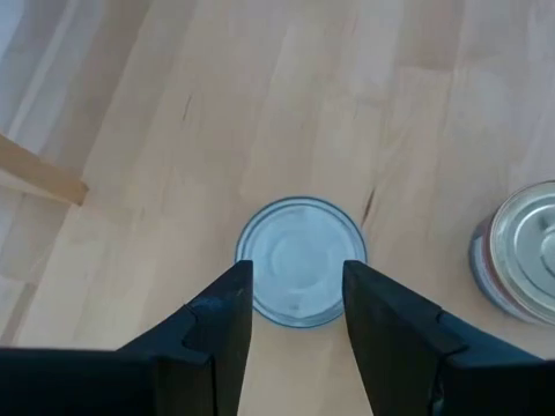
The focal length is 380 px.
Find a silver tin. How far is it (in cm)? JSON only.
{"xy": [546, 242], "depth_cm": 20.9}
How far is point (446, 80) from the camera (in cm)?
28.8
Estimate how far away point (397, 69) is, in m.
0.297
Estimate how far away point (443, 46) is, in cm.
29.6
